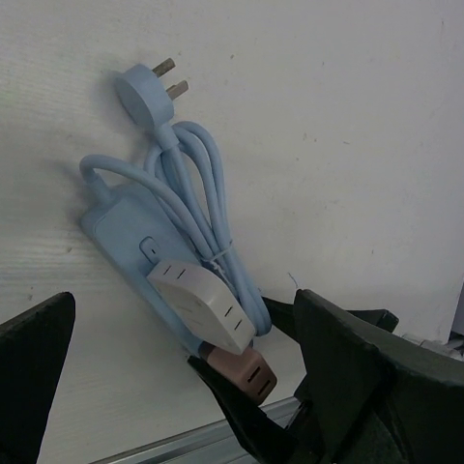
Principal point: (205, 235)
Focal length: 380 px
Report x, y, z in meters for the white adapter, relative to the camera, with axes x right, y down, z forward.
(-0.005, 0.031, 0.197)
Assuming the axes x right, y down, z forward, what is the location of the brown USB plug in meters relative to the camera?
(0.028, 0.087, 0.244)
